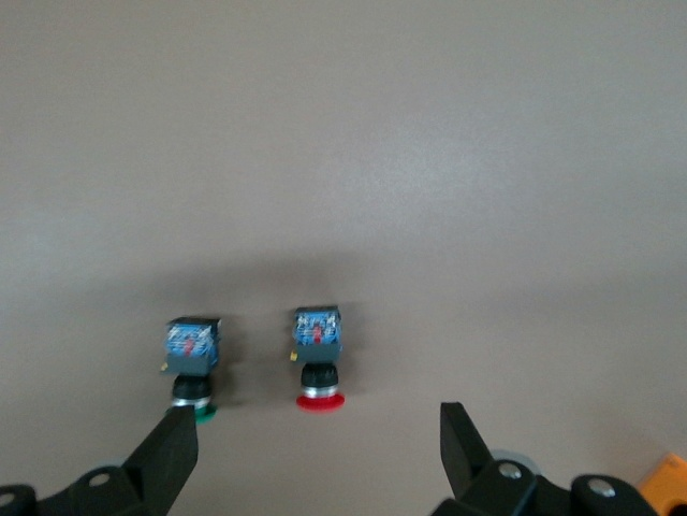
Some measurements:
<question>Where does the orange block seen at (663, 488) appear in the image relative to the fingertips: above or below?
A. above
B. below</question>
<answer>B</answer>
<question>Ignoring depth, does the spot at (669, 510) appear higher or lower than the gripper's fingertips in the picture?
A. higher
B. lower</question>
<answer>B</answer>
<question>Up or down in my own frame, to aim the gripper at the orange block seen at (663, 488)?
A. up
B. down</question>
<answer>B</answer>
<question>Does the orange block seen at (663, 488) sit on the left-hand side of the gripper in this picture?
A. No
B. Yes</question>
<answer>A</answer>
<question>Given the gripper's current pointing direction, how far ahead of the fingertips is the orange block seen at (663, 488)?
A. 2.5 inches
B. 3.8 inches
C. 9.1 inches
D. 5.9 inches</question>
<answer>D</answer>
